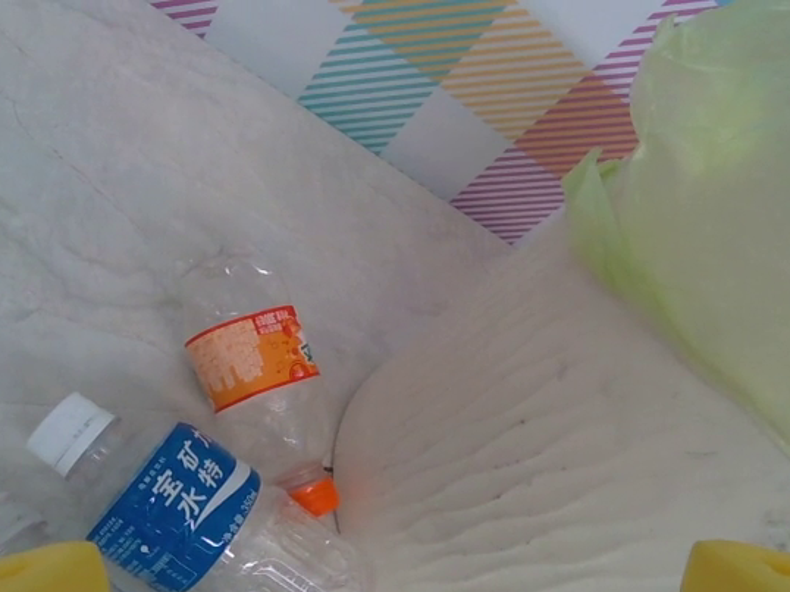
<question>If I draw an arrow from the blue-label bottle near 200,514 to the gripper, does it point left or right?</question>
<answer>right</answer>
<question>If y counts upward from the bottom of the image, does min(y of the orange cap near 313,495, y of the orange-label bottle near 254,360) equal the y of the orange cap near 313,495?</question>
<answer>yes</answer>
<question>Sorting the blue-label bottle near 200,514 and the orange-label bottle near 254,360 by pixel row counted from the top, largest first, which ends up first in the list: the blue-label bottle near 200,514 or the orange-label bottle near 254,360?</question>
<answer>the blue-label bottle</answer>
